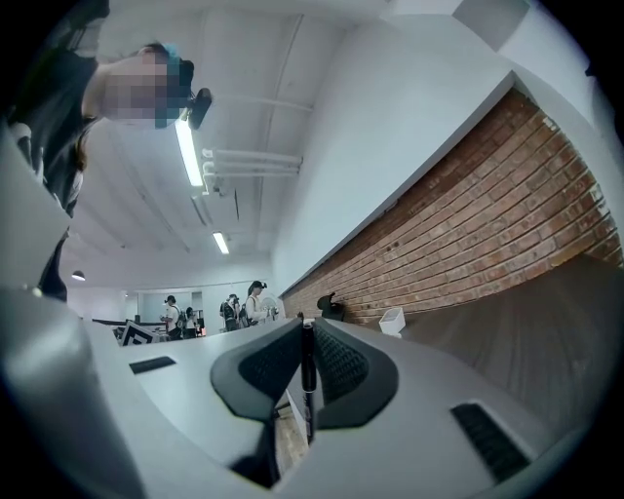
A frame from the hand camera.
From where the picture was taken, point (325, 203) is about 1.44 m away.
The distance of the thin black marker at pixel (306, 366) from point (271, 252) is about 4.99 m.
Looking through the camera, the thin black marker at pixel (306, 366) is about 0.10 m away.
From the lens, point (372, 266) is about 1.10 m away.
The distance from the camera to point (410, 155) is 0.59 m.
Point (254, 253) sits 5.07 m from the camera.
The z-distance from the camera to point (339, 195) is 1.21 m.
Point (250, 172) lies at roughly 1.89 m from the camera.
